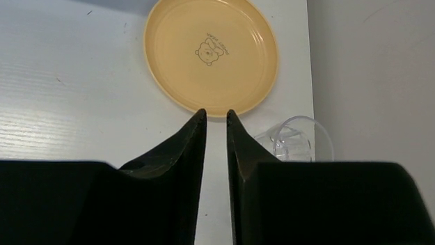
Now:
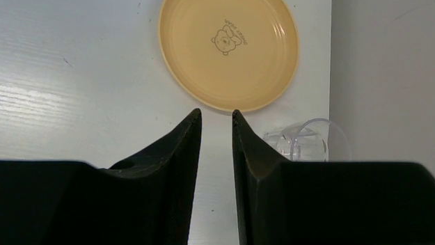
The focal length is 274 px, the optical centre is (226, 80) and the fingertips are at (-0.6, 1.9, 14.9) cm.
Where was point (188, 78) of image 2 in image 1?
[175, 89]
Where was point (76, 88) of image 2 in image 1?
[69, 105]
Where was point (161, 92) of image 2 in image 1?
[150, 103]
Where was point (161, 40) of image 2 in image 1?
[147, 55]
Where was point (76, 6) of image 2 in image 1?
[66, 30]
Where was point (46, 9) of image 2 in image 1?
[38, 34]
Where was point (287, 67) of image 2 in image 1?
[268, 72]
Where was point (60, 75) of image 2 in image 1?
[53, 93]
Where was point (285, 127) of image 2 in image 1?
[271, 129]
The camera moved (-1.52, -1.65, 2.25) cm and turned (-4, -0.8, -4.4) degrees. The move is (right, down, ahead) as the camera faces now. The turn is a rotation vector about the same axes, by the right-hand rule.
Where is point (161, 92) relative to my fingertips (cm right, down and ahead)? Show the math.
In image 1: (150, 103)
Lens distortion: small
Corrected for the turn = (150, 103) rotated by (4, 0.8, 4.4) degrees = (154, 78)
Shift in y = 78 - 92 = -14 px
Pixels from centre = 78 - 80 = -2 px
Depth = (focal length × move down - pixels from centre × move ahead) / shift = (274 × (-1.65) - (-2) × 2.25) / (-14) = (-452.1 - (-4.5)) / (-14) = -447.6 / (-14) = 32.0 cm
Right of the camera = (x - centre x) × depth / focal length = (161 - 226) × 32.0 / 274 = -7.6 cm
Down from the camera = (y - centre y) × depth / focal length = (92 - 80) × 32.0 / 274 = 1.4 cm
Offset = (right, down, depth) - fingertips = (-7.6, 1.4, 32.0) - (-0.6, 1.9, 14.9) = (-7.0, -0.5, 17.1) cm
Between the fingers? no
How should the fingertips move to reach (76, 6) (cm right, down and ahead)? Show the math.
In image 1: (66, 30)
Lens distortion: small
Corrected for the turn = (66, 30) rotated by (4, 0.8, 4.4) degrees = (74, -2)
Shift in y = -2 - 6 = -8 px, too small to triangulate
Estimated depth ≈ 30.9 cm
Right of the camera ≈ -17.2 cm
Down from the camera ≈ -8.4 cm
Offset = (right, down, depth) - fingertips = (-17.2, -8.4, 30.9) - (-0.6, 1.9, 14.9) = (-16.6, -10.3, 16.0) cm
Between the fingers? no
